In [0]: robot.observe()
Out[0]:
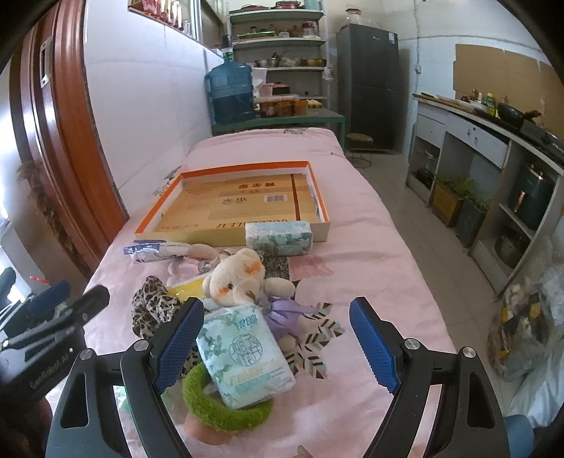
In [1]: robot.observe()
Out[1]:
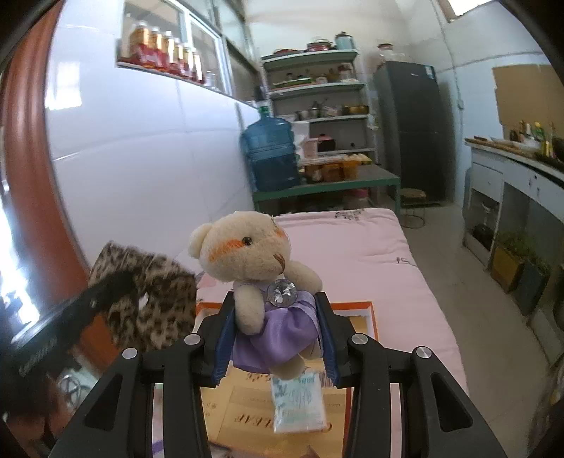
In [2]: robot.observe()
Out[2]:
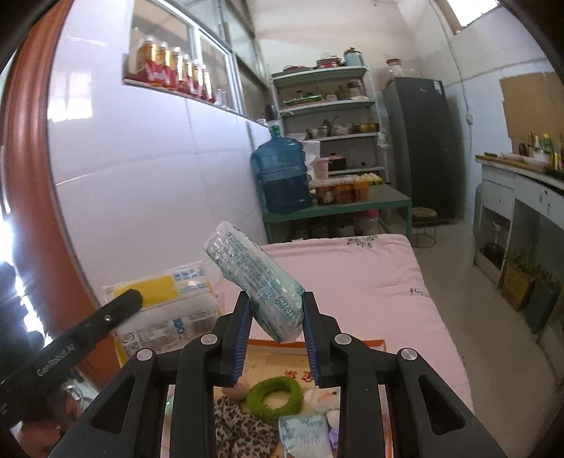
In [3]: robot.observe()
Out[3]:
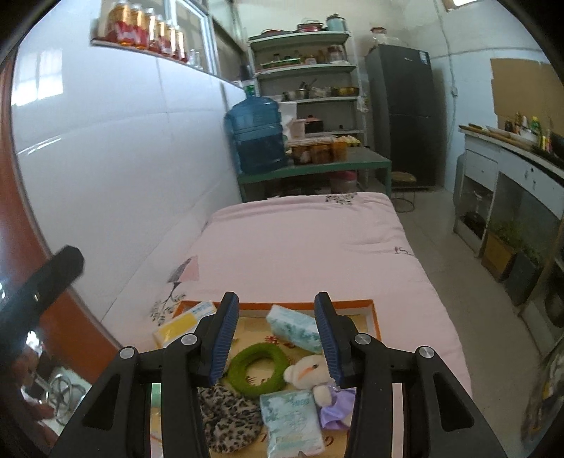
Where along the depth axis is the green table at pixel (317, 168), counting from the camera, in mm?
~1016 mm.
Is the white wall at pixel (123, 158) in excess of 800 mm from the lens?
No.
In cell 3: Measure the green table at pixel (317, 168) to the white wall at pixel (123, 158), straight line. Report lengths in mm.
~871 mm.
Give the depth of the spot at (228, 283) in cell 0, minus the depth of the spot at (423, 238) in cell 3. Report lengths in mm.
-1054 mm.
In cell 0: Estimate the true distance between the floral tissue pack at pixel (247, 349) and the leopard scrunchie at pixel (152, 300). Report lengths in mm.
~105 mm.
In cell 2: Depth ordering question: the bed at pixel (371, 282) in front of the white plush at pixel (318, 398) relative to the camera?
No.
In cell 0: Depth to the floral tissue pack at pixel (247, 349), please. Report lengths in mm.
~147 mm.
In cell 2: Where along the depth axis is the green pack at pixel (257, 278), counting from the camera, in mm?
~117 mm.
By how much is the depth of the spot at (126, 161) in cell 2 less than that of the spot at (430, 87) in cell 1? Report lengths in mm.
944 mm.
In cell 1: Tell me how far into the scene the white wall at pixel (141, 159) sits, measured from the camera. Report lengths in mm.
~382 mm.
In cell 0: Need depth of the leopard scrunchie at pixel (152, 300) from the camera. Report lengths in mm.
~178 mm.
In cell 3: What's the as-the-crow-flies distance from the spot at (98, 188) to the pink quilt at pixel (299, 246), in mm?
~414 mm.
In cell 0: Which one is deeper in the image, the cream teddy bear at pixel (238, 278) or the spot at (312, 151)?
The spot at (312, 151).
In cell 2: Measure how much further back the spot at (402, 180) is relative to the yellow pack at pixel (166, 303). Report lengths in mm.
~1708 mm.
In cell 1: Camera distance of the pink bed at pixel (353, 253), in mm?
~473 mm.
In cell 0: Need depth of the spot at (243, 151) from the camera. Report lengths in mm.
~625 mm.
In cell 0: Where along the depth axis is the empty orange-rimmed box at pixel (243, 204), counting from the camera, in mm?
~371 mm.
